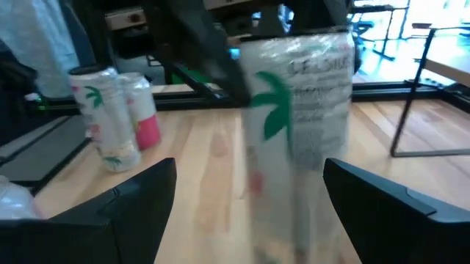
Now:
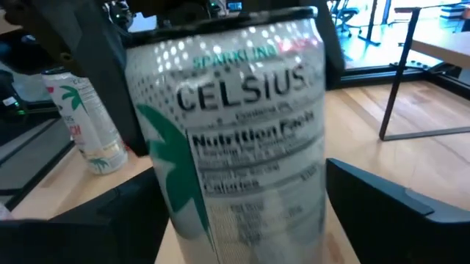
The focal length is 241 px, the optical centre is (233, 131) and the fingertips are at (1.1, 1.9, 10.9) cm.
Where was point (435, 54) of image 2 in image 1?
[450, 75]
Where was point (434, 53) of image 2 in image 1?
[448, 74]
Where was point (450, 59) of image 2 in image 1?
[462, 80]
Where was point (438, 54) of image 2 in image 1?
[453, 75]
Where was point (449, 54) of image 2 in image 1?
[464, 76]
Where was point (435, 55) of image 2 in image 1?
[449, 75]
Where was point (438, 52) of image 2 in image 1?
[452, 73]
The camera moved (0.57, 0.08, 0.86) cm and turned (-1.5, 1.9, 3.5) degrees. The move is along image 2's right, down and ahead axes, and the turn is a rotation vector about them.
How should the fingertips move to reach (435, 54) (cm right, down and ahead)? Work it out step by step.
In image 1: (450, 75)
Lens distortion: small
With the camera's turn undone = (450, 75) rotated by (1.5, -1.9, -3.5) degrees = (434, 57)
Parallax in y = 57 - 54 = 3 px, too small to triangulate
Depth by eye ≈ 24.5 cm
Right of the camera ≈ 20.9 cm
Down from the camera ≈ -8.0 cm
From the fingertips = (right, down, depth) - fingertips = (20.9, -8.0, 24.5) - (1.1, 1.9, 10.9) = (19.8, -9.9, 13.6) cm
Between the fingers? no
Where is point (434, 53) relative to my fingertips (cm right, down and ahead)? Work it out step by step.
In image 1: (448, 74)
Lens distortion: small
With the camera's turn undone = (448, 74) rotated by (1.5, -1.9, -3.5) degrees = (432, 56)
Parallax in y = 56 - 53 = 3 px, too small to triangulate
Depth by eye ≈ 24.7 cm
Right of the camera ≈ 21.0 cm
Down from the camera ≈ -8.1 cm
From the fingertips = (right, down, depth) - fingertips = (21.0, -8.1, 24.7) - (1.1, 1.9, 10.9) = (19.9, -10.0, 13.8) cm
Between the fingers? no
